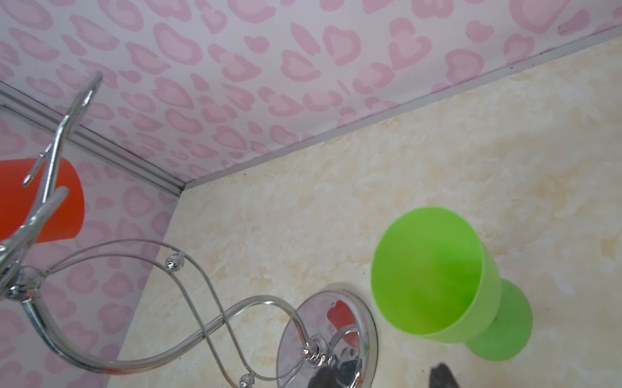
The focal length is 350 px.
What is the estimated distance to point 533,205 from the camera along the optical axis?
337 millimetres

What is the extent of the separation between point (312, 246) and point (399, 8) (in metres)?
0.343

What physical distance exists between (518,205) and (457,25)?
0.795ft

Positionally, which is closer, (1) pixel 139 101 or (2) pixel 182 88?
(2) pixel 182 88

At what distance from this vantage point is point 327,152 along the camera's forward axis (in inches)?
24.50

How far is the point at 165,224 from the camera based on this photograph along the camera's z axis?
3.244 feet

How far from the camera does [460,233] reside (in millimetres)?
240

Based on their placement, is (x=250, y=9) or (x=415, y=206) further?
(x=250, y=9)

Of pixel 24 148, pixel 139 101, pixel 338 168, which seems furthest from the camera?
pixel 24 148

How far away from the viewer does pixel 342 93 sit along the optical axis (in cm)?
58.9

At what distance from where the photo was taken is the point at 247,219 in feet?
2.290

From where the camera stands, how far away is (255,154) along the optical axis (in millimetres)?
811

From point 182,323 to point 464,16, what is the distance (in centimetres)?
66.9

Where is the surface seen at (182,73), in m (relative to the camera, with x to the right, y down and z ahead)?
(-0.211, -0.194, 0.645)

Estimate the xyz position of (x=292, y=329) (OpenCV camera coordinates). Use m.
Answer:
(-0.020, 0.169, 0.473)

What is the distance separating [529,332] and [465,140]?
0.237 metres

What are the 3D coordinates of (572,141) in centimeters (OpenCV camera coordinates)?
(29.1, -5.5, 33.5)

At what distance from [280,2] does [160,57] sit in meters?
0.251

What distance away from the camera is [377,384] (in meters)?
0.380

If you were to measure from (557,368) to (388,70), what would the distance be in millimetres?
424

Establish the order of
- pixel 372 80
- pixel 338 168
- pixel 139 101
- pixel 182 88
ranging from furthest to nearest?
pixel 139 101, pixel 182 88, pixel 338 168, pixel 372 80

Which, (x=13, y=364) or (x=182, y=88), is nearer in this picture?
(x=182, y=88)

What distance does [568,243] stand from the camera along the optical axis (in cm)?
29.9
